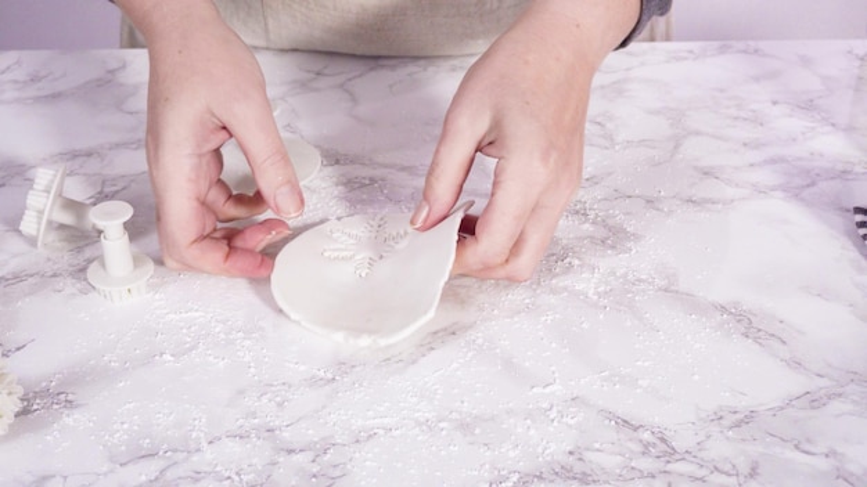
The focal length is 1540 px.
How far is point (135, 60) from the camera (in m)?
1.162
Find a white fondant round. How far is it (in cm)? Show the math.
Location: (366, 276)
Edges: (274, 295), (453, 258)
Apparent size = √((453 - 274)² + (295 - 258)²) = 183 px
Physical size ≈ 10.5 cm
Depth = focal length × physical size / apparent size = 1540 × 10.5 / 183 = 88.4 cm
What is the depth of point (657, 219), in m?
0.973
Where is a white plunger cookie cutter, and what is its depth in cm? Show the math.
Location: (118, 256)
Edges: (108, 201), (125, 300)
Apparent size = √((125 - 108)² + (300 - 201)²) = 100 px
Physical size ≈ 5.9 cm
Depth = focal length × physical size / apparent size = 1540 × 5.9 / 100 = 90.9 cm
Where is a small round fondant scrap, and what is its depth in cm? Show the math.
Location: (245, 176)
Edges: (223, 170), (322, 157)
Apparent size = √((322 - 223)² + (170 - 157)²) = 100 px
Physical size ≈ 6.6 cm
Depth = focal length × physical size / apparent size = 1540 × 6.6 / 100 = 101.6 cm
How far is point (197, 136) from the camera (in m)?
0.883
